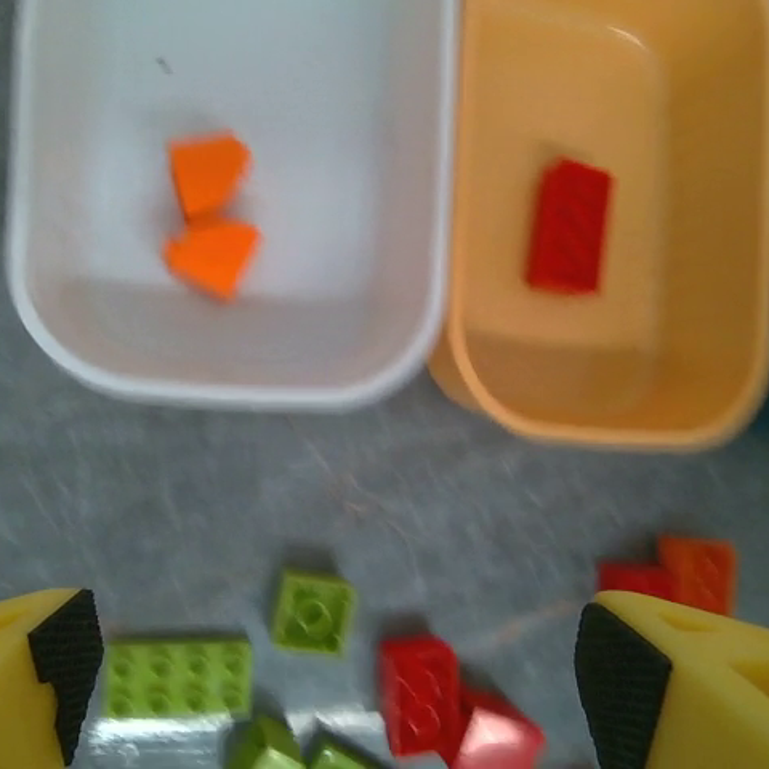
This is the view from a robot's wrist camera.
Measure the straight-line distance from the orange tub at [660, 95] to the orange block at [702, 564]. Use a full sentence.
The orange tub at [660, 95] and the orange block at [702, 564] sit about 0.261 m from each other.

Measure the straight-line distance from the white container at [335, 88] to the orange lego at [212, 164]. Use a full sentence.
The white container at [335, 88] and the orange lego at [212, 164] sit about 0.087 m from each other.

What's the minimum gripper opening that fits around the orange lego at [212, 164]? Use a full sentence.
From the image, the width of the orange lego at [212, 164] is estimated at 0.033 m.

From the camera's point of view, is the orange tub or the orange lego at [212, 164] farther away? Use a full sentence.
Measured from the camera, the farther of the orange lego at [212, 164] and the orange tub is the orange tub.

